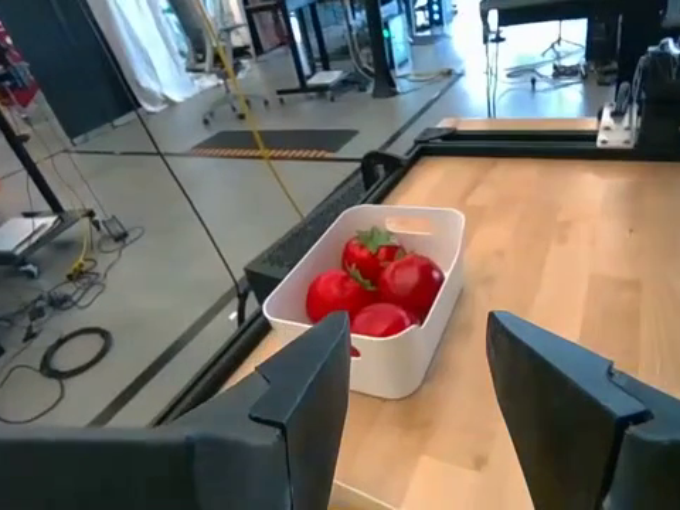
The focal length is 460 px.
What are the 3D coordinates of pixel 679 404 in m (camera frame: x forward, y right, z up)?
(0.059, 0.047, -0.021)

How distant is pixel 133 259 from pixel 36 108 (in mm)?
2768

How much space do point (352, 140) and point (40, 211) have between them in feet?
7.309

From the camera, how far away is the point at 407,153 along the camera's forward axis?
2.627ft

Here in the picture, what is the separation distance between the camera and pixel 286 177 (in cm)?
321.7

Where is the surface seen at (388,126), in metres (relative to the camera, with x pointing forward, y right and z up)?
(3.621, 0.392, 1.015)

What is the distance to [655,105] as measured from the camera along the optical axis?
59.6 cm

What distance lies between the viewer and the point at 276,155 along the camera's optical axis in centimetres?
362.6

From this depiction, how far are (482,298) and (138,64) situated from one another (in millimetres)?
5805

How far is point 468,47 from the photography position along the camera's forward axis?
4794 millimetres

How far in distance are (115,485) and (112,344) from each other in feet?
7.531

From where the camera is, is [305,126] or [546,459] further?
[305,126]

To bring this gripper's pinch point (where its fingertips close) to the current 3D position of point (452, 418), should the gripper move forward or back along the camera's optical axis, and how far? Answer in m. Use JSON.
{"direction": "forward", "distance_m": 0.256}

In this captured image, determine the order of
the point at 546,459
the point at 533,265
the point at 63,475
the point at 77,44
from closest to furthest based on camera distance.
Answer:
the point at 63,475 → the point at 546,459 → the point at 533,265 → the point at 77,44

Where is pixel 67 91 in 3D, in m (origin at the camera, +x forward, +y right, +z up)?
(4.627, -2.621, 1.581)

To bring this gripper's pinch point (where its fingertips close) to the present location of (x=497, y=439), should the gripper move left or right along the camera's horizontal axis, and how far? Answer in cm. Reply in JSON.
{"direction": "right", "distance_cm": 10.1}

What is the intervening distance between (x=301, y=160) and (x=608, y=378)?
3.432 m

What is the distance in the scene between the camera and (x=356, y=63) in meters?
4.742

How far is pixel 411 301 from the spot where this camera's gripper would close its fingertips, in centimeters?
31.6

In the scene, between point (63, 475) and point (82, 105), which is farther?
point (82, 105)

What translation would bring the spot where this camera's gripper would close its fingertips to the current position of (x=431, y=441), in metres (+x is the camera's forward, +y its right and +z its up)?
(0.244, 0.053, -0.126)

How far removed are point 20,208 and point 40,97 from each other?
1.666m

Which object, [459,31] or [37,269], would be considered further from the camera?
[459,31]

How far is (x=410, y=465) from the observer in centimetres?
34.0

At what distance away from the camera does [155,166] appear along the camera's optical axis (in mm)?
4035

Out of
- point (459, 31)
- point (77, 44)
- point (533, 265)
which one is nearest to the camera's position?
point (533, 265)

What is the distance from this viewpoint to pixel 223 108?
207.07 inches
